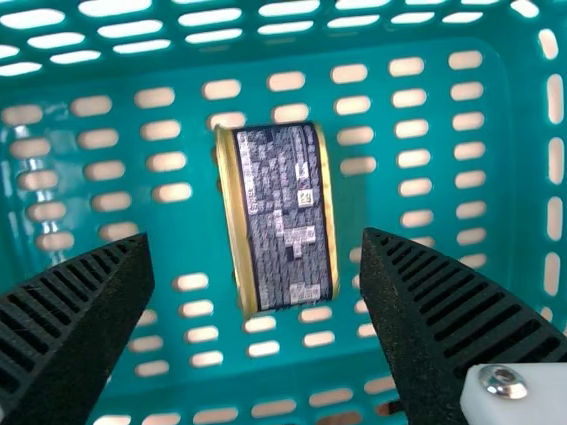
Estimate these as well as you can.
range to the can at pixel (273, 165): 0.182 metres
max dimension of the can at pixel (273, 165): 0.089 metres
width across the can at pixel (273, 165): 0.051 metres
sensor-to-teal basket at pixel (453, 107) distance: 0.237 metres
